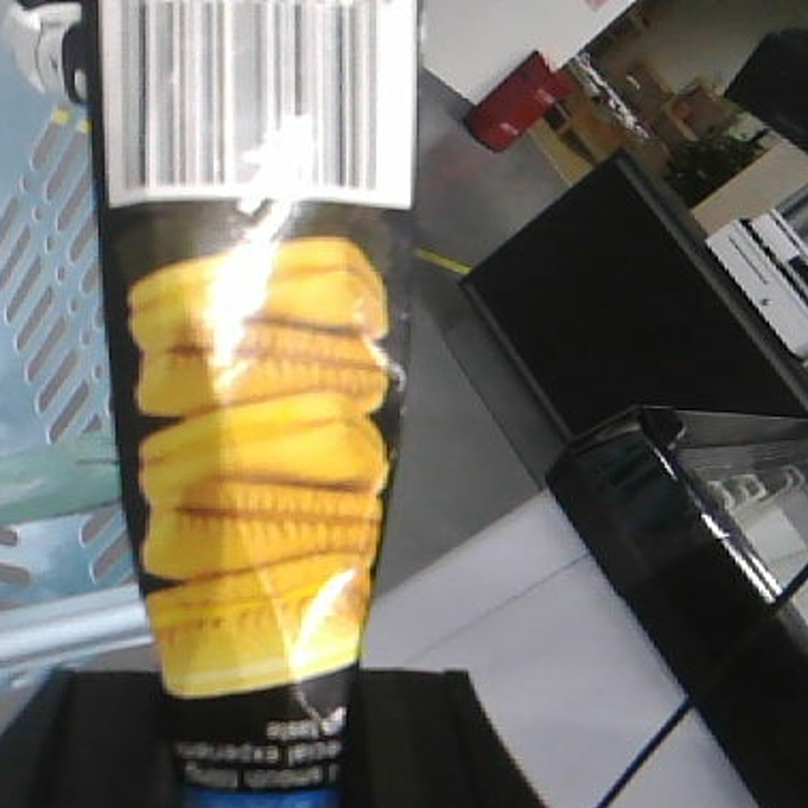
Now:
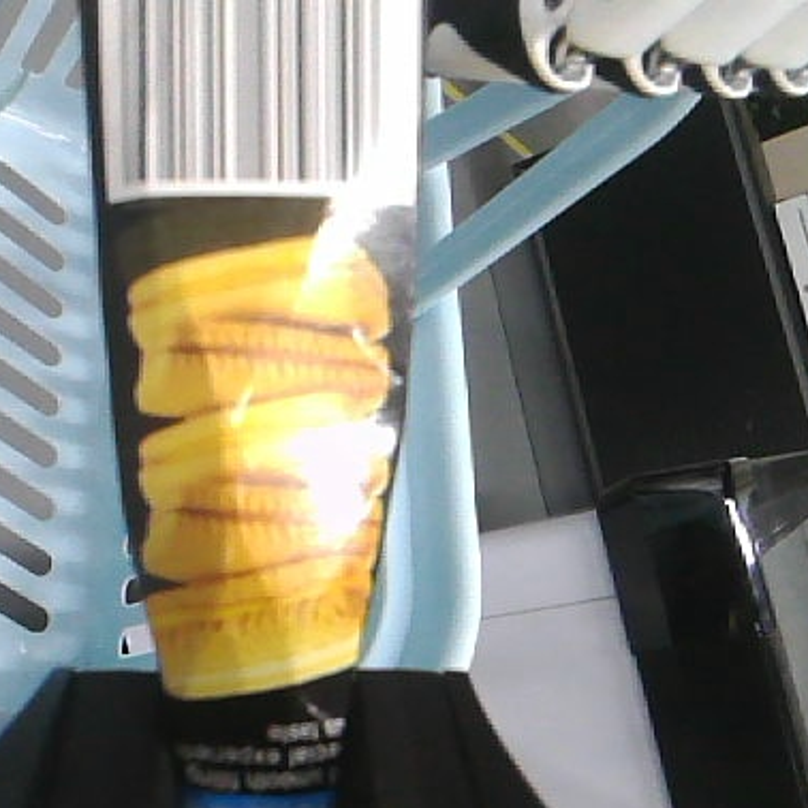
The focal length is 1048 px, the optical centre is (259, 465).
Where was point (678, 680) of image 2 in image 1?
[667, 607]
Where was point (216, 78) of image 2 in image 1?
moved
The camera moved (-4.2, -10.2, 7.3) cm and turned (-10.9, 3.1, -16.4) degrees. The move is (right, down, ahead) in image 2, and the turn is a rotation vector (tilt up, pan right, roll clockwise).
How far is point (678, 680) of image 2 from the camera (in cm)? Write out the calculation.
Same point in image 1: (667, 607)
Lens distortion: small
Corrected for the turn = (667, 607) rotated by (10.9, -3.1, 16.4) degrees = (571, 506)
Disparity in y = 506 - 680 = -174 px
Pixels from centre = 506 - 465 = 41 px
Depth = (focal length · move down - pixels from centre · move ahead) / disparity = (1048 · (-10.2) - 41 · 7.3) / (-174) = (-10689.6 - 299.3) / (-174) = -10988.9 / (-174) = 63.2 cm
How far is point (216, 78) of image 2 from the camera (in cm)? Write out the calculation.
Same point in image 1: it moved, so can't triangulate
Estimated depth ≈ 8.2 cm
